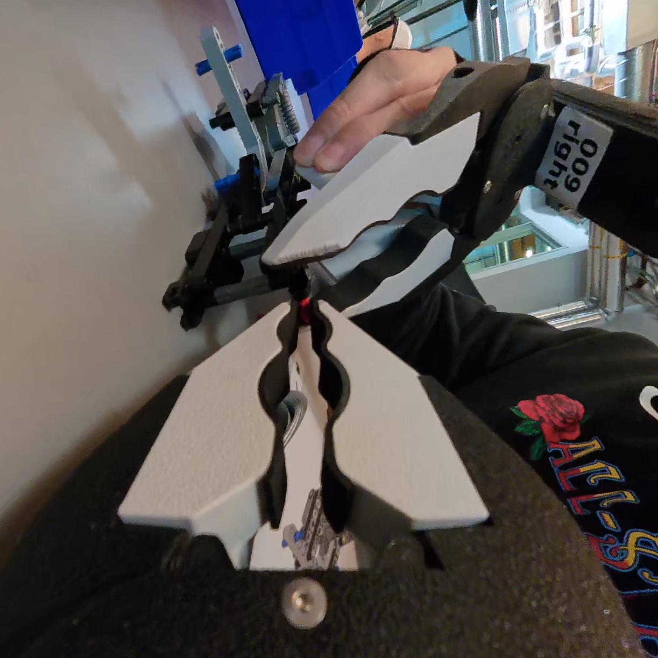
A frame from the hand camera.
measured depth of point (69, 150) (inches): 4.7
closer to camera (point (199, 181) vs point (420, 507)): point (420, 507)
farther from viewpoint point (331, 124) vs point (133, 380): point (331, 124)
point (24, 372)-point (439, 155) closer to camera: point (24, 372)
